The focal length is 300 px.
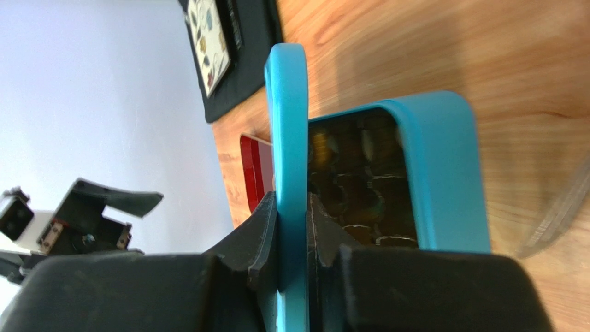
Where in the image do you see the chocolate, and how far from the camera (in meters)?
[360, 184], 0.242 meters

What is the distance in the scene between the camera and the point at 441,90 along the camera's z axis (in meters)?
0.199

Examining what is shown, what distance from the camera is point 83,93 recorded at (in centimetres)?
72.1

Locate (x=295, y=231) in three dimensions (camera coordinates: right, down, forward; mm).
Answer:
(2, 25, 110)

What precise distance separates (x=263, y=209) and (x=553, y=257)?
166 millimetres

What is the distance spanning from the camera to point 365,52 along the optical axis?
0.253 m

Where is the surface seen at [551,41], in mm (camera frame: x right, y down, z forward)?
(127, -60, 143)

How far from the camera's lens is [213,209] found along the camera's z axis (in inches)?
33.68

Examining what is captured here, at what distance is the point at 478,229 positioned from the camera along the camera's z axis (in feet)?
0.603

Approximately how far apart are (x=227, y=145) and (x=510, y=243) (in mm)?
611

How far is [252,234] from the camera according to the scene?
93 mm

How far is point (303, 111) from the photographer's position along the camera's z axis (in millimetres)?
99

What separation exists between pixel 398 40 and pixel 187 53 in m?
0.717

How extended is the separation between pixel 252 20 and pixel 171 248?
655mm

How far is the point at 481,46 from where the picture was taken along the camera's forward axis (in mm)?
171

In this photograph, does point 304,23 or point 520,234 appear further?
point 304,23

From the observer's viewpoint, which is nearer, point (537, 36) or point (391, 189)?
point (537, 36)

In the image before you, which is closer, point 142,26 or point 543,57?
point 543,57
